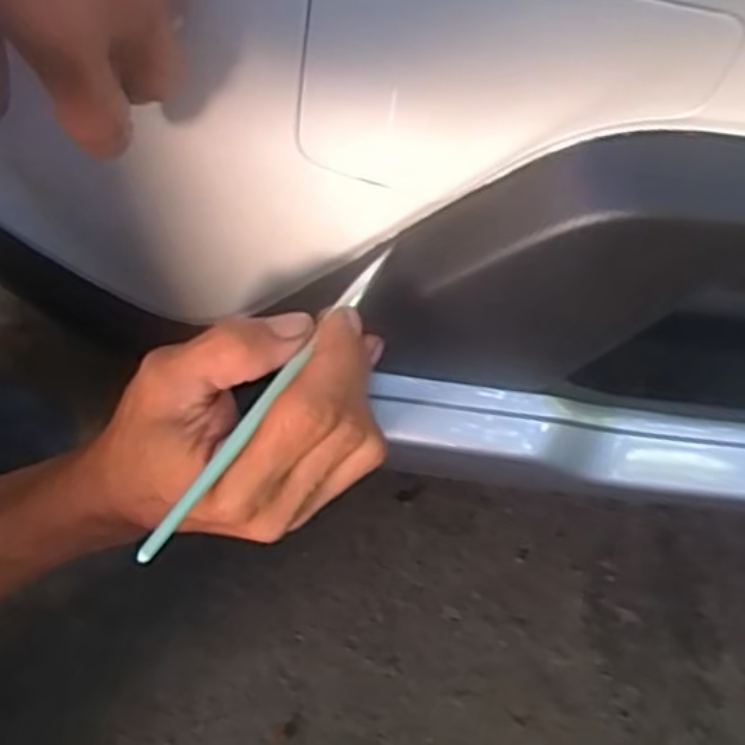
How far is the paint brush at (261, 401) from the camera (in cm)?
29.6
